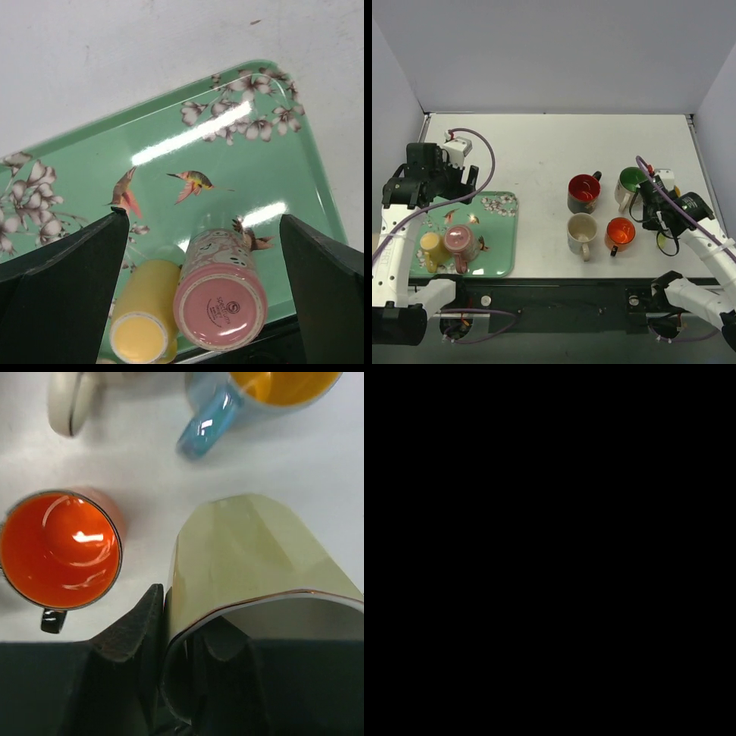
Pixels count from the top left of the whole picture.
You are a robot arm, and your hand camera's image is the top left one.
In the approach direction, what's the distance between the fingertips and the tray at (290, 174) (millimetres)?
161

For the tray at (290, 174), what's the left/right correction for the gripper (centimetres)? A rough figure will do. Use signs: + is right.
10

